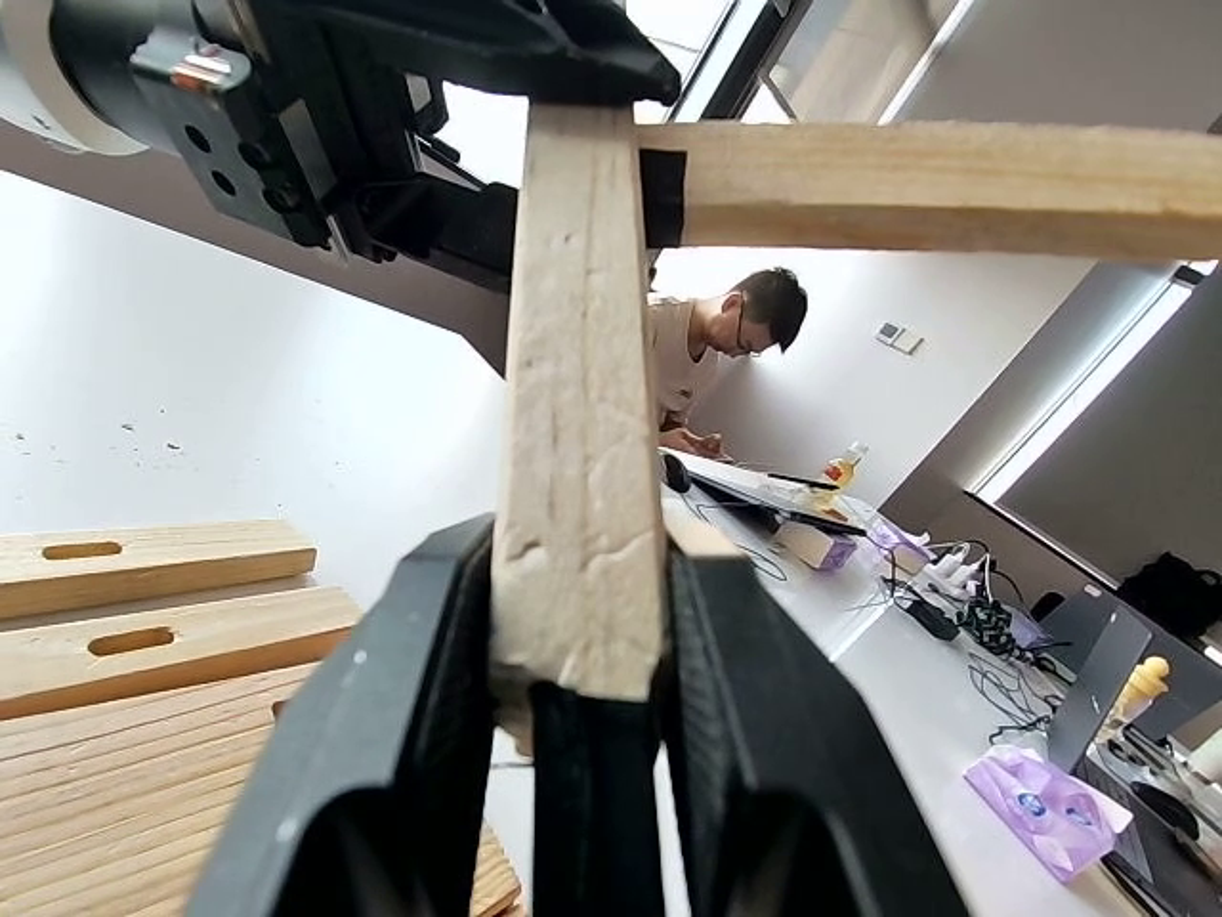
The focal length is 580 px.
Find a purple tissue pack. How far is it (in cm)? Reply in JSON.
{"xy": [1066, 822], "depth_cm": 55.2}
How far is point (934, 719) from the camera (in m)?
0.714
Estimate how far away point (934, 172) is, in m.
0.130
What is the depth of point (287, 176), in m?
0.132
